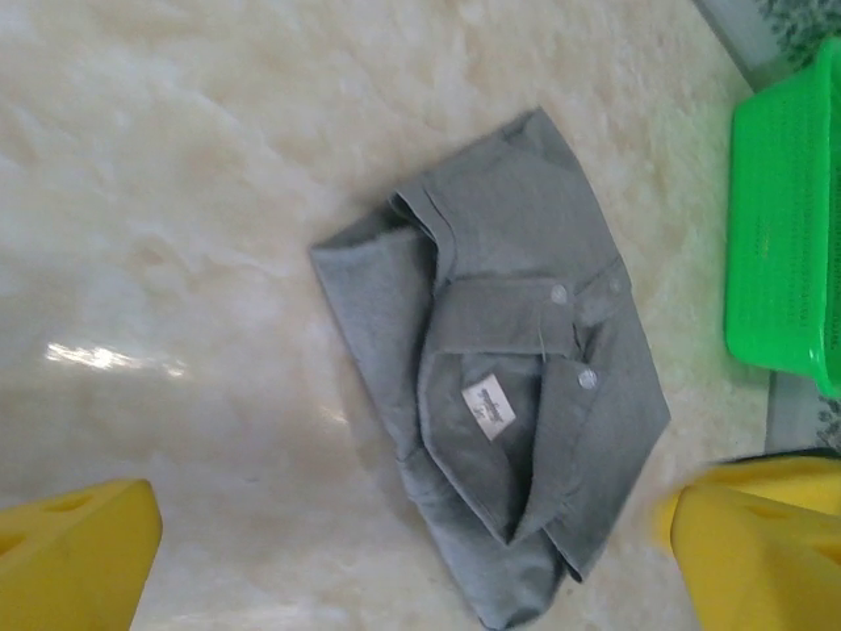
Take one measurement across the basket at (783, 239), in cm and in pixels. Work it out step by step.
Real size ≈ 30.0 cm
Opposite edges: (783, 82), (783, 370)
Size in pixels = 370 − 82 = 288 px
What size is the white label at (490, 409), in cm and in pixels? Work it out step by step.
Real size ≈ 3.2 cm
Opposite edges: (477, 383), (501, 430)
Size in pixels = √((501 − 477)² + (430 − 383)²) = 53 px
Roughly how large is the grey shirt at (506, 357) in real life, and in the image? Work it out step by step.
Real size ≈ 26.1 cm
Opposite edges: (430, 170), (592, 565)
Size in pixels = √((592 − 430)² + (565 − 170)²) = 427 px
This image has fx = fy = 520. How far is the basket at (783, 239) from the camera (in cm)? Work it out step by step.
Depth = focal length × real size / size in pixels = 520 × 30.0 / 288 = 54.2 cm
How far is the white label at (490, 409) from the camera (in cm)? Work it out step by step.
Depth = focal length × real size / size in pixels = 520 × 3.2 / 53 = 31.4 cm
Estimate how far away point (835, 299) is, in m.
0.615
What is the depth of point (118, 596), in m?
0.083
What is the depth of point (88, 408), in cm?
20.0
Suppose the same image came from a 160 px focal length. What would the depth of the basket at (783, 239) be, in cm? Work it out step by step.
Depth = focal length × real size / size in pixels = 160 × 30.0 / 288 = 16.7 cm
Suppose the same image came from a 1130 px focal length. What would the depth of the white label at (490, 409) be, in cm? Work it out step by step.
Depth = focal length × real size / size in pixels = 1130 × 3.2 / 53 = 68.2 cm
